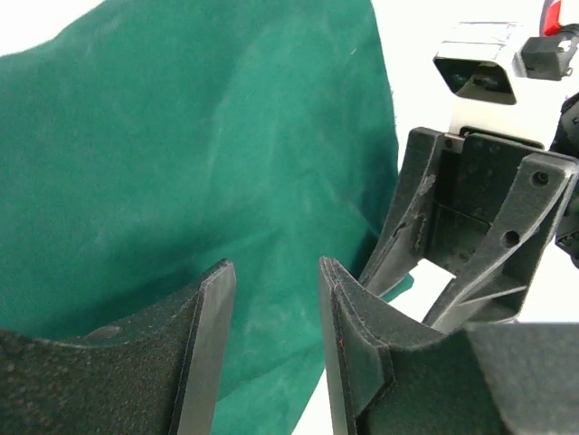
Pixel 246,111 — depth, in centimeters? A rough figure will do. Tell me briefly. From the lens, pixel 246,111 is about 17 cm away.
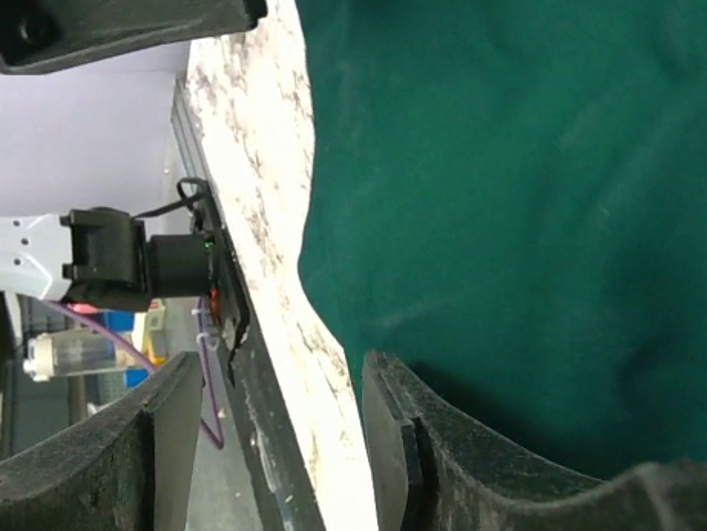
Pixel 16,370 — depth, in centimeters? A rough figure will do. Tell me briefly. From the lens, pixel 16,370 is about 222 cm away.
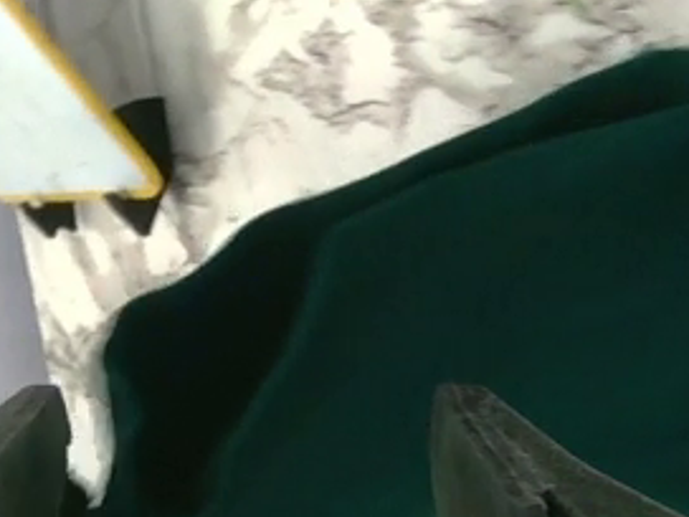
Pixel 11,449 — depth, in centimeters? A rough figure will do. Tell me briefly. From the lens, pixel 11,449 is about 11 cm away.
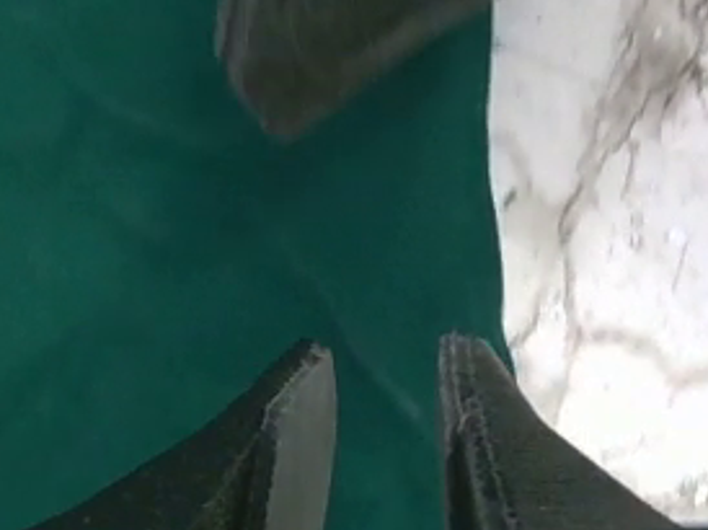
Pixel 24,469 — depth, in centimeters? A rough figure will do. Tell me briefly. From the lens, pixel 24,469 is about 19 cm away.
